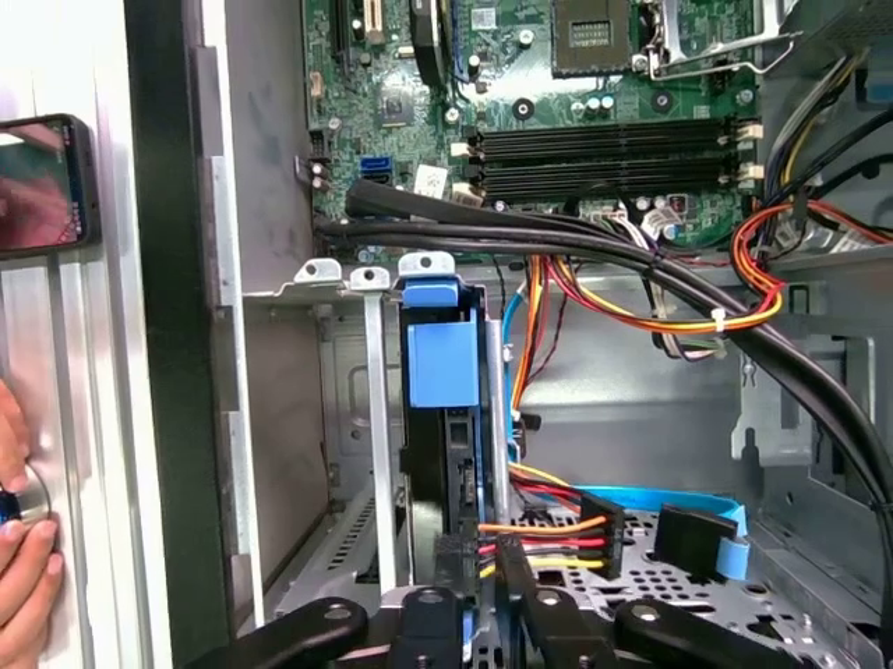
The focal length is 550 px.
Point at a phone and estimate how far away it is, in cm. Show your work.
Pixel: (48, 174)
Edge pixels: (41, 117), (51, 252)
Size in the image = √((51 - 41)² + (252 - 117)²) = 135 px
Physical size ≈ 8.0 cm
Distance = focal length · physical size / size in the image = 550 · 8.0 / 135 = 32.6 cm
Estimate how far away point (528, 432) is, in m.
0.331
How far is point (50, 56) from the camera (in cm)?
33.6
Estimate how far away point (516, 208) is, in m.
0.305
